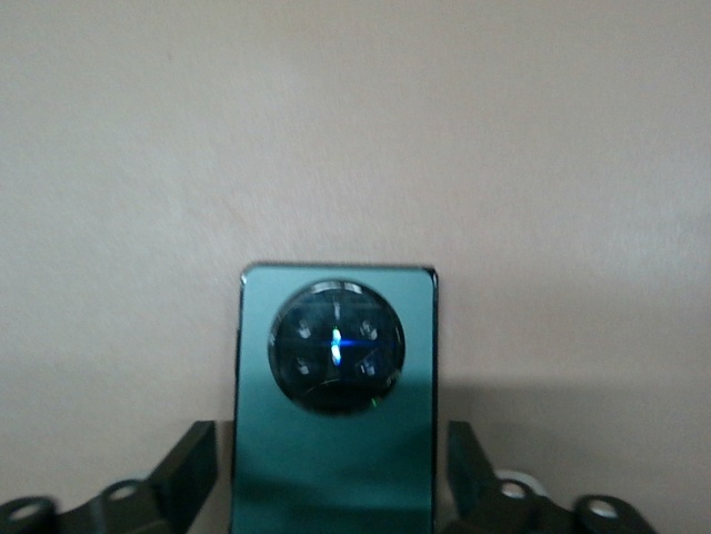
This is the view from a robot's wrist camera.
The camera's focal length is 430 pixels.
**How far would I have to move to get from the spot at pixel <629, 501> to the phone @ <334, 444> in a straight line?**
about 11 cm

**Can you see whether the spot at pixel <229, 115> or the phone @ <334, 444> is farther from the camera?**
the spot at pixel <229, 115>

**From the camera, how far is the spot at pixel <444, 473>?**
about 15 cm

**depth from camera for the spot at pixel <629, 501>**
about 16 cm

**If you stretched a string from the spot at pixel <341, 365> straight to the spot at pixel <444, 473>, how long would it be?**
about 5 cm

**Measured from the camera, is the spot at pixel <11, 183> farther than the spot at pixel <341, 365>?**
yes

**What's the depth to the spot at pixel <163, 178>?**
about 17 cm

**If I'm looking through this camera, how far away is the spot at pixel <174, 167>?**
about 17 cm

